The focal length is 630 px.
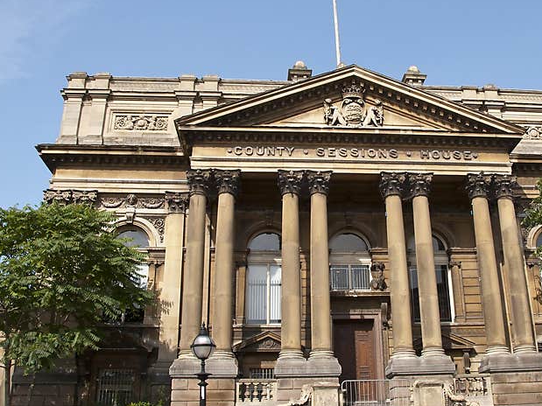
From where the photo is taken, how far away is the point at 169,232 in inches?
1161

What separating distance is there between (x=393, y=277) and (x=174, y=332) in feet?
32.1

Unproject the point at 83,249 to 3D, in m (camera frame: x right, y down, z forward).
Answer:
(-7.17, 1.80, 24.63)

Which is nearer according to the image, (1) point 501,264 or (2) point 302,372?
(2) point 302,372

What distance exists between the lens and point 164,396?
25694 mm

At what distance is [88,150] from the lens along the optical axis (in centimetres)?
3031

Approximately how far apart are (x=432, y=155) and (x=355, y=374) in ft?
34.1

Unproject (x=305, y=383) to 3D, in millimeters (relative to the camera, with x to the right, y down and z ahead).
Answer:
(1275, 6740, 23361)

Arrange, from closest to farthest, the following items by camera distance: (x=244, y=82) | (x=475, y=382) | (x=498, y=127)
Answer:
(x=475, y=382) → (x=498, y=127) → (x=244, y=82)

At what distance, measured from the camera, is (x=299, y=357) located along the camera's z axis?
79.5 feet

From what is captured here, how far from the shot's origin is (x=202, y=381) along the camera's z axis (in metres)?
15.9

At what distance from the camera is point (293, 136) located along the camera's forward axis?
2771 cm

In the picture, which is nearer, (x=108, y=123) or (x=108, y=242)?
(x=108, y=242)

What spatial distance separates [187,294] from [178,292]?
2.92 m

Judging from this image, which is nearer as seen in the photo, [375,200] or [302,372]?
[302,372]

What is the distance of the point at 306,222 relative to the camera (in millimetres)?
30176

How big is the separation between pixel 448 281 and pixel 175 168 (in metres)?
14.1

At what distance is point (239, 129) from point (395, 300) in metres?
9.86

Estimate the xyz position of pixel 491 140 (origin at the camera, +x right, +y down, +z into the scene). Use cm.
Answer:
(1002, -285, 2816)

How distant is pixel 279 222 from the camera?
3017cm

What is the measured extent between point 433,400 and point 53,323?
48.4 ft

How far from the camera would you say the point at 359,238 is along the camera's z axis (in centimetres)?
3042

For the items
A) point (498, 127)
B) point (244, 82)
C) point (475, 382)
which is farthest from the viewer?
point (244, 82)
